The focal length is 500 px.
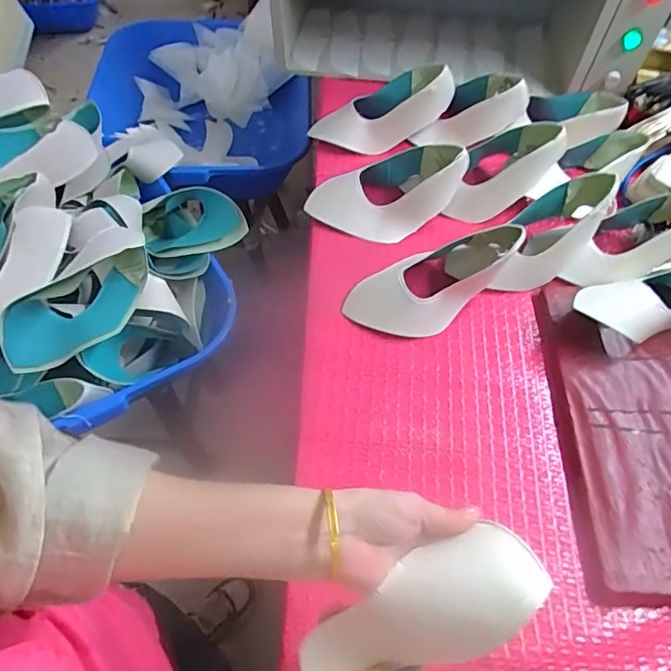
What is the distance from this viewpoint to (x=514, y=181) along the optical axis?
0.795 meters

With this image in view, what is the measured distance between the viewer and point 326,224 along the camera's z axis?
0.803 metres

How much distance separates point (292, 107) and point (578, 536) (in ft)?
4.034

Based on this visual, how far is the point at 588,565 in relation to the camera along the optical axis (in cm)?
54.5

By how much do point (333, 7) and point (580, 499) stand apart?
109.7 cm

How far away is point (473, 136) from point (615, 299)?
43.0 cm

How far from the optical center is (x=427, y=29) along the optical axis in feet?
3.512

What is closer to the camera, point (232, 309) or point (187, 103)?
point (232, 309)

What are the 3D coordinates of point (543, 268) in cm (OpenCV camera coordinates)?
(30.4, -9.8, 73.3)

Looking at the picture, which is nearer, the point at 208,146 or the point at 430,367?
the point at 430,367

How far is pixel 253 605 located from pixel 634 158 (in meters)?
1.214

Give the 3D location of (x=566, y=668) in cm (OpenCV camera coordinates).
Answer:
(22.9, 33.1, 49.8)

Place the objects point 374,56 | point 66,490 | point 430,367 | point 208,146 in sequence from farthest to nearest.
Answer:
point 208,146 > point 374,56 > point 430,367 > point 66,490

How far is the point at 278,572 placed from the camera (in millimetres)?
297

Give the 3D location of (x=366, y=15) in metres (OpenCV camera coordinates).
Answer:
(0.068, -0.713, 1.119)

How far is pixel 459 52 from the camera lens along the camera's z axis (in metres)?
1.043

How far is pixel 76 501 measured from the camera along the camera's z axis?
0.288 metres

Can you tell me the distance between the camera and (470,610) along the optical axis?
29.7 centimetres

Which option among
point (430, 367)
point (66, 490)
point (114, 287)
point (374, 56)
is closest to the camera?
point (66, 490)

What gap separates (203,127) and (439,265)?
990 mm

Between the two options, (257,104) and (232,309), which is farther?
(257,104)

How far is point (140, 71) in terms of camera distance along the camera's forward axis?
1.446 meters

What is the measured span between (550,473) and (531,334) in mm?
202
